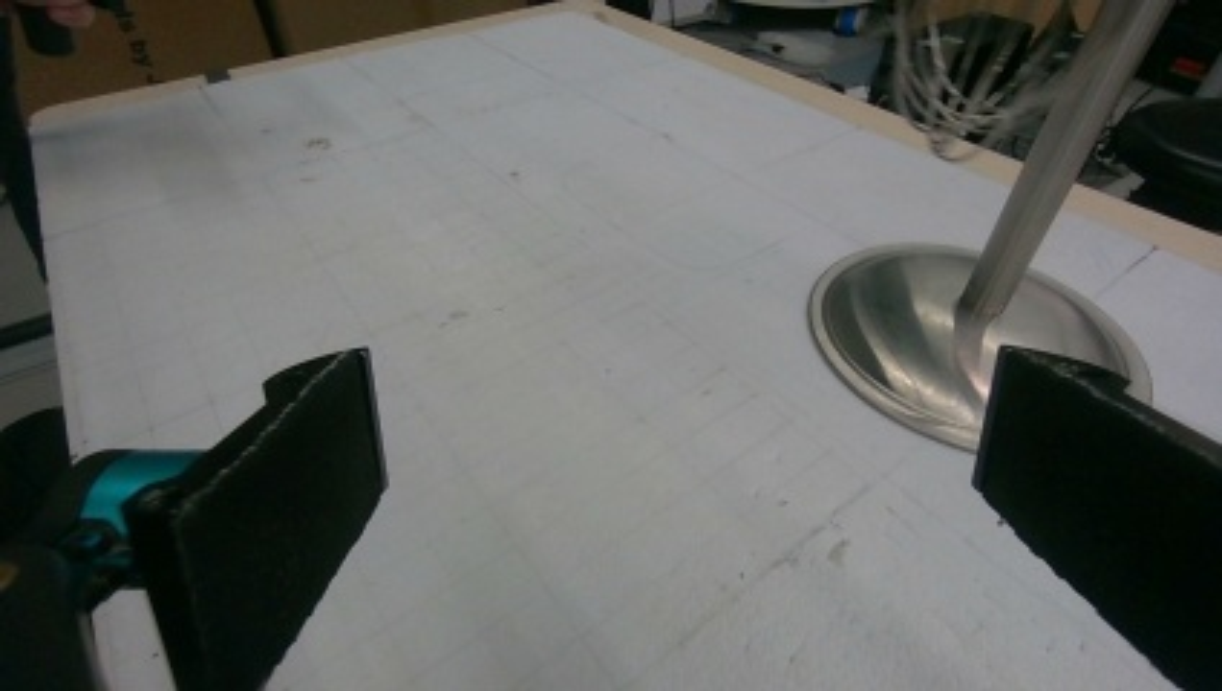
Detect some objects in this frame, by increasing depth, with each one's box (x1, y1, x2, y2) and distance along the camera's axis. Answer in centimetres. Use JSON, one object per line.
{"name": "silver metal stand", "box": [810, 0, 1173, 449], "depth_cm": 28.2}
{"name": "black stool", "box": [1115, 98, 1222, 233], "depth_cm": 87.2}
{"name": "brown cardboard box", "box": [14, 0, 271, 115], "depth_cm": 158.0}

